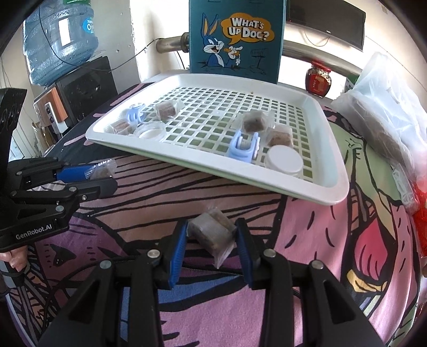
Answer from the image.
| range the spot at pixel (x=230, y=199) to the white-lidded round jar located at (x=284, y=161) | 2.4 inches |
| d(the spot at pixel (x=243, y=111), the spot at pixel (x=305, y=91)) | 12.7 inches |
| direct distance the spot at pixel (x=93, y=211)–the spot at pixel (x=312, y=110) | 13.0 inches |
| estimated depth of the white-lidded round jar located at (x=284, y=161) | 5.5 inches |
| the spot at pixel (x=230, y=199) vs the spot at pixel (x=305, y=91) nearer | the spot at pixel (x=230, y=199) |
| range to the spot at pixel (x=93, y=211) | 5.3 inches |
